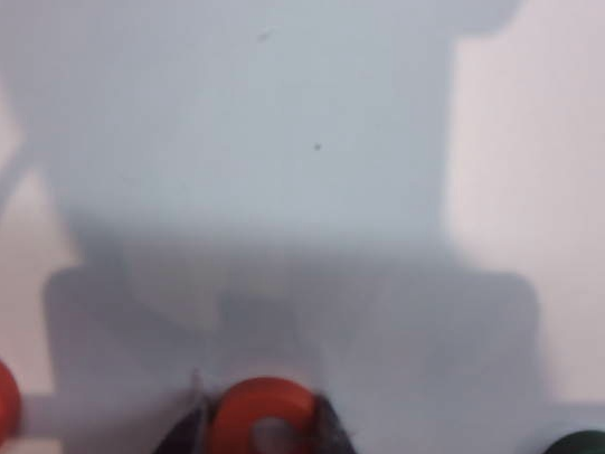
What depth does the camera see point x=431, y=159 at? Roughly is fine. 9 cm
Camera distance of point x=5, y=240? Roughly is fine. 9 cm
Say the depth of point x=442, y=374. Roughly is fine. 10 cm
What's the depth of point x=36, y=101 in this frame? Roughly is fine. 9 cm
